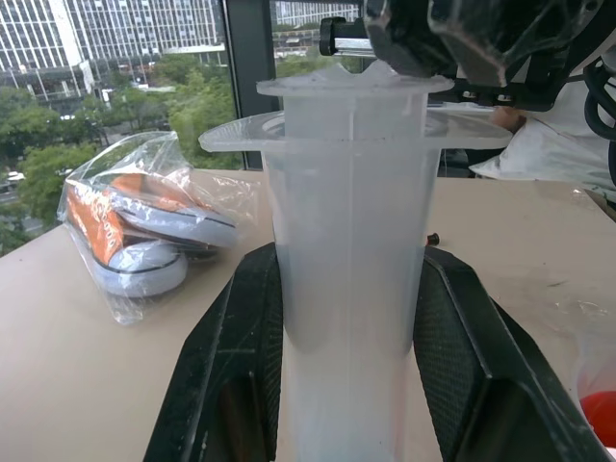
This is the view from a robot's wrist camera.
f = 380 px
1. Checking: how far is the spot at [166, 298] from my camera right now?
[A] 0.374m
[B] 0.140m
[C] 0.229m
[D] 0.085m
A
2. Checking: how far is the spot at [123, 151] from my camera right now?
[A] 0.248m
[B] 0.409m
B
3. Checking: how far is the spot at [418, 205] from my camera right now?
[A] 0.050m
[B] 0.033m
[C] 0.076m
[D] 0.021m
C
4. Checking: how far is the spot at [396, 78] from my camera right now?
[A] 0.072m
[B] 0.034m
A
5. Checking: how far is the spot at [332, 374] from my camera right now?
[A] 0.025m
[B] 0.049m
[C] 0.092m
C
